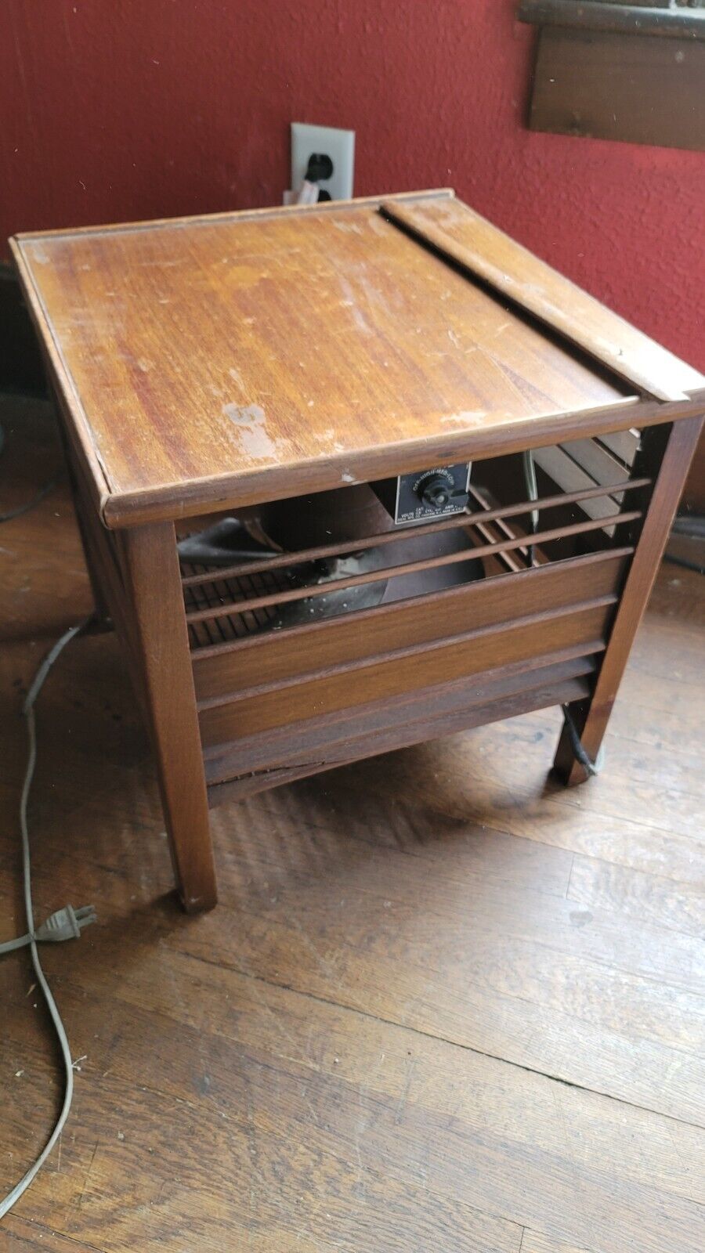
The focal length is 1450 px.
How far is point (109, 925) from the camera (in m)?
1.502
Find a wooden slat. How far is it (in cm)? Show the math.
Pixel: (404, 536)
Endpoints: (182, 582), (648, 480)
Span in the image = √((648 − 182)² + (582 − 480)²) = 477 px
Actual span ≈ 41.9 cm
Distance from the camera = focal length × actual span / span in the image = 1450 × 41.9 / 477 = 127.4 cm
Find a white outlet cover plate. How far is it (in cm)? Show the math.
Pixel: (333, 149)
Endpoints: (294, 122), (352, 194)
Span in the image = √((352 − 294)² + (194 − 122)²) = 92 px
Actual span ≈ 11.9 cm
Distance from the camera = focal length × actual span / span in the image = 1450 × 11.9 / 92 = 187.6 cm
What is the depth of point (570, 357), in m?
1.317
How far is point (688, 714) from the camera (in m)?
1.751
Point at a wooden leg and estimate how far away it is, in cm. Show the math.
Pixel: (169, 703)
Endpoints: (143, 526), (200, 906)
Span in the image = √((200 − 143)² + (906 − 526)²) = 384 px
Actual span ≈ 33.7 cm
Distance from the camera = focal length × actual span / span in the image = 1450 × 33.7 / 384 = 127.3 cm
